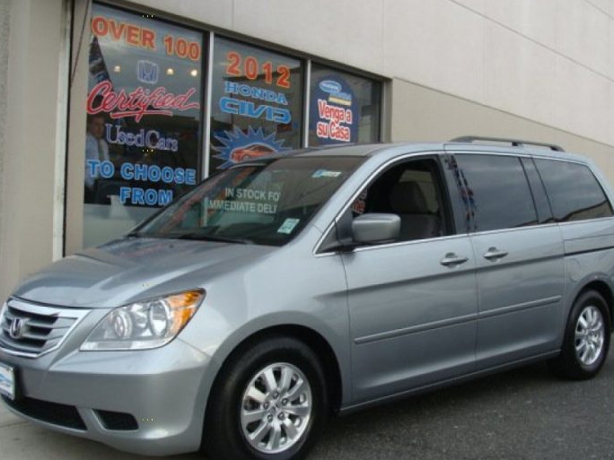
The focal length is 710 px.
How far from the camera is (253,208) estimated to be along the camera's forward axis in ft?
14.5

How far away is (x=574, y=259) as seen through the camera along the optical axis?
550cm

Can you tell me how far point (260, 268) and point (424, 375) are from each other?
1.37 m

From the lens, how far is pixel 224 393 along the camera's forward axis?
11.4ft

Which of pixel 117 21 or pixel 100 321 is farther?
pixel 117 21

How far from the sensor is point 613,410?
497 centimetres

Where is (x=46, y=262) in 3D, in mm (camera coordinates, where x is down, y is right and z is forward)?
(278, -2241, 6144)

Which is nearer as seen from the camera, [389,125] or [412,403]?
[412,403]

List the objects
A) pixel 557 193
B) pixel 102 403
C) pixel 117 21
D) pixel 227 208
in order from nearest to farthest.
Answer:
pixel 102 403, pixel 227 208, pixel 557 193, pixel 117 21

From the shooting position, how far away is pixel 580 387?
557 centimetres

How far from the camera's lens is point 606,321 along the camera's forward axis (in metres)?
5.92

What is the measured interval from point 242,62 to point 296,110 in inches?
40.9

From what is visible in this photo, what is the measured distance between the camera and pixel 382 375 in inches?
164

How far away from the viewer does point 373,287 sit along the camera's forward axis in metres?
4.09

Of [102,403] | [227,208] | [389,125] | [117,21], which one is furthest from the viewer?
[389,125]

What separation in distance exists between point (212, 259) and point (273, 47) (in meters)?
5.25

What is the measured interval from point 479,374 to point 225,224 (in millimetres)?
1990

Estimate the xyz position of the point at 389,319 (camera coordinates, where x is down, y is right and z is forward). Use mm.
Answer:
(527, 482, 4144)

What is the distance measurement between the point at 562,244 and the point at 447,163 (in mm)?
1283

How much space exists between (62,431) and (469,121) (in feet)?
30.3

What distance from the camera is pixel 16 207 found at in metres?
5.97

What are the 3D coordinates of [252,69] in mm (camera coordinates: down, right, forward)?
(-1870, -631, 8299)
